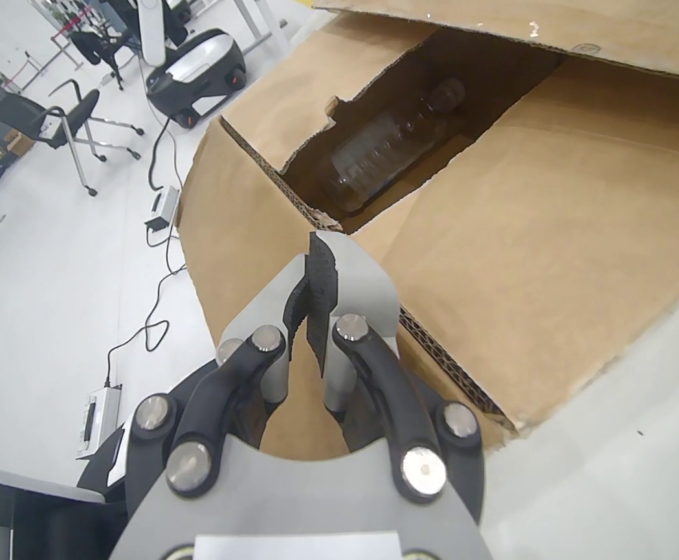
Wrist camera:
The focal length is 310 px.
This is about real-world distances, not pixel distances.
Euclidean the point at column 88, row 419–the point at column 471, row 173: 147.1 cm
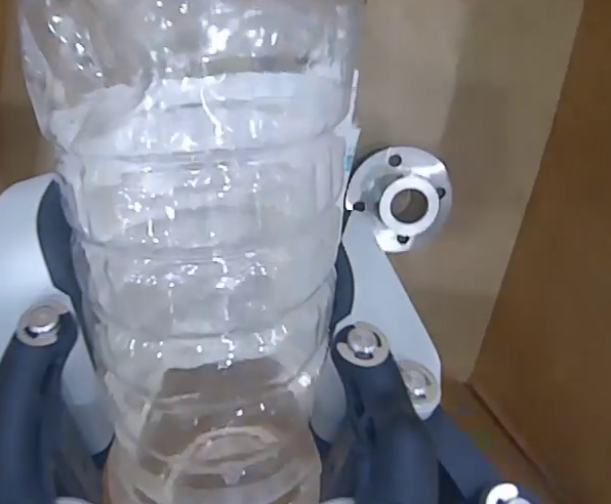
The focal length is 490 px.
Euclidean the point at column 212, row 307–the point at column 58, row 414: 3.2 cm
